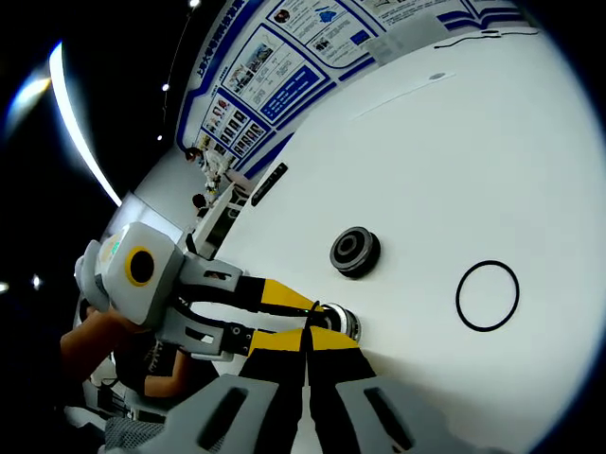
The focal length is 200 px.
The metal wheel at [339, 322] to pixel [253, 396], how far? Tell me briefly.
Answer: About 0.093 meters.
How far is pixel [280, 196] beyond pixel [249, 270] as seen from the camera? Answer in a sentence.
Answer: That's about 0.114 meters.
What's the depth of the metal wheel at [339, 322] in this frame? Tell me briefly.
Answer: Looks like 0.128 meters.
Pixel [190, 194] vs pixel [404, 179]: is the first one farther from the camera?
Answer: yes
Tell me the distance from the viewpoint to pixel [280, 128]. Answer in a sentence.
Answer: It's about 2.411 meters away.
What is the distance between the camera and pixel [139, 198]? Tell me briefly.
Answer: 2.994 meters or so.
